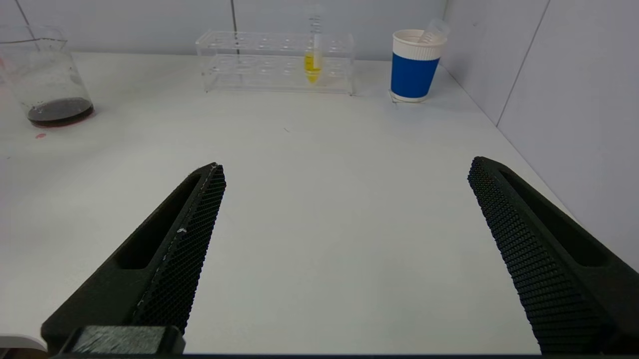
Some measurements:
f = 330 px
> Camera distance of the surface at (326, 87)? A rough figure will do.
0.52 m
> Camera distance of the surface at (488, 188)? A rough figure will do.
0.11 m
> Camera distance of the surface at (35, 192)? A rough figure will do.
0.32 m
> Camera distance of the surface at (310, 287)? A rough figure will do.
0.24 m
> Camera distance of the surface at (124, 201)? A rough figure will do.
0.31 m
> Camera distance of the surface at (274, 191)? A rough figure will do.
0.33 m
